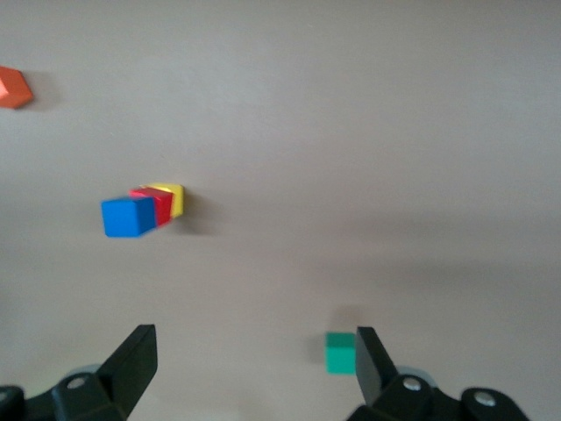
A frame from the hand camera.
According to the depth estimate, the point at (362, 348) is five inches from the camera.
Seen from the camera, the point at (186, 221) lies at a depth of twenty-three inches.
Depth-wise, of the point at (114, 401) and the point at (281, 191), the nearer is the point at (114, 401).
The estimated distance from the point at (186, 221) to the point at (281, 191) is seven inches.
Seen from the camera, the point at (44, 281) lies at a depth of twenty-six inches.
